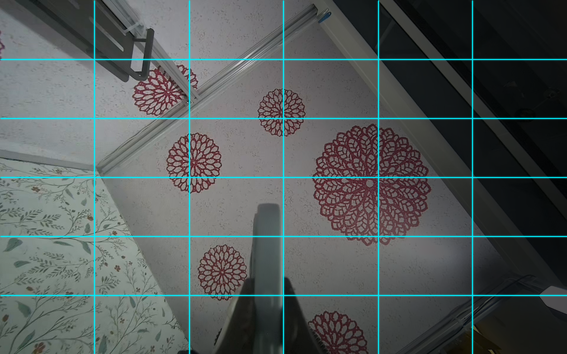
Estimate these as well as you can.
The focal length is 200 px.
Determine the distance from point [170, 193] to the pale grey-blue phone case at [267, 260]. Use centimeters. around 74.2 centimetres
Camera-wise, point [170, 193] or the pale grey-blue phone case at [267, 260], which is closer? the pale grey-blue phone case at [267, 260]
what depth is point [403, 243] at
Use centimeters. around 64.6 centimetres
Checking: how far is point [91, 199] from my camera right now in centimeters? around 59.3 centimetres
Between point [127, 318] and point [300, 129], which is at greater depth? point [300, 129]
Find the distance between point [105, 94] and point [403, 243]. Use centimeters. around 97.6 centimetres
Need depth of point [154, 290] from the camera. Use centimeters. around 60.1 centimetres
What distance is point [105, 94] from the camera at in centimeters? around 53.5 centimetres
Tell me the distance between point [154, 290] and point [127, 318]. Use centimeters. around 12.0 centimetres
